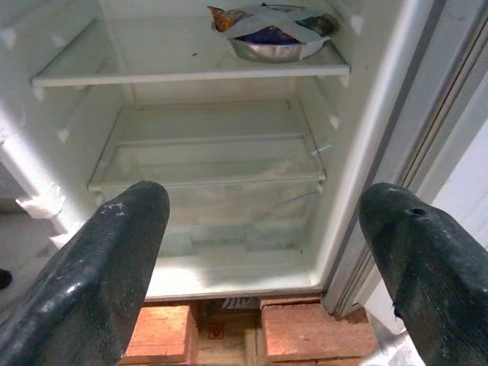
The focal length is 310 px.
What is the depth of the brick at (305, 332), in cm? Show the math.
Real size ≈ 20.9 cm
Edge pixels: (264, 334), (371, 329)
Apparent size = √((371 - 264)² + (334 - 329)²) = 107 px
Distance from the camera = focal length × real size / apparent size = 310 × 20.9 / 107 = 60.6 cm
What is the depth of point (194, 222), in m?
0.575
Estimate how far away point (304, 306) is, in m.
0.622
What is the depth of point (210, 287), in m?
0.598
